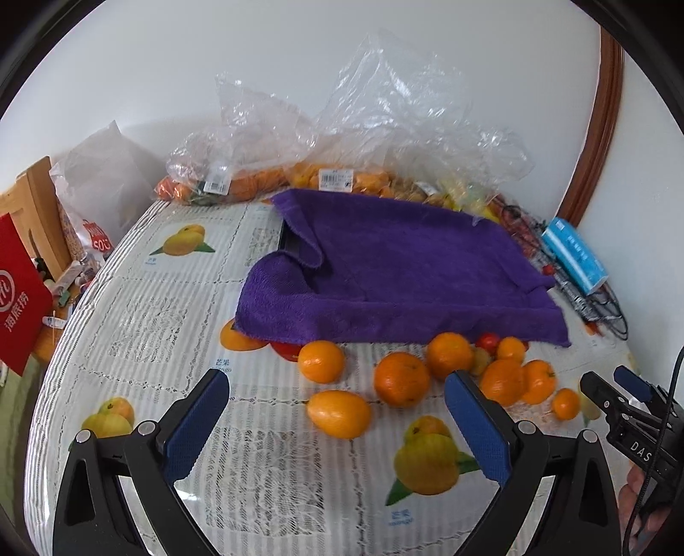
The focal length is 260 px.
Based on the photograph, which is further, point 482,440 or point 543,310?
point 543,310

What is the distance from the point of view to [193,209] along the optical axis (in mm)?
338

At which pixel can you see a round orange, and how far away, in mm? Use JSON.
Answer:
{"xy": [402, 378], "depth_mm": 168}

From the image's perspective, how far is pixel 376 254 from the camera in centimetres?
30.6

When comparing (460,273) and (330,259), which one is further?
(460,273)

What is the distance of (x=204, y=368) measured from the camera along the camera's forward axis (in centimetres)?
18.2

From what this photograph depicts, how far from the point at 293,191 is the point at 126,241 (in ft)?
0.81

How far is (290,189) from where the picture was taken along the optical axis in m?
0.32

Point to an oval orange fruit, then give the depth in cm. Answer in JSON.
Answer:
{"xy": [339, 414], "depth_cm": 15.0}

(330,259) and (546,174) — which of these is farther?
(546,174)

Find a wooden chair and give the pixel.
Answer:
[33, 205]

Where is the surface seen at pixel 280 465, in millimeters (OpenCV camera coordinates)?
(-37, 109, 142)

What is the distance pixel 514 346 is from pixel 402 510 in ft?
0.57

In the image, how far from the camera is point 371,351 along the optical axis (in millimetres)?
217

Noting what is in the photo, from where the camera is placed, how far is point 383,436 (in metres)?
0.17

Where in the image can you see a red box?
(21, 295)

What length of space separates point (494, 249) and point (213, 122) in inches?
21.62

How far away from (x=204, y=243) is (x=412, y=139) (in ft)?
1.03

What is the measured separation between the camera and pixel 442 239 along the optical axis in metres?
0.36

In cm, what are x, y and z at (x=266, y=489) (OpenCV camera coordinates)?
(-4.4, 12.0, 12.8)

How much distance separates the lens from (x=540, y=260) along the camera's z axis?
37.3cm

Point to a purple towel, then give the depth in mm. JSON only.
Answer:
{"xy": [397, 273], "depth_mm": 285}
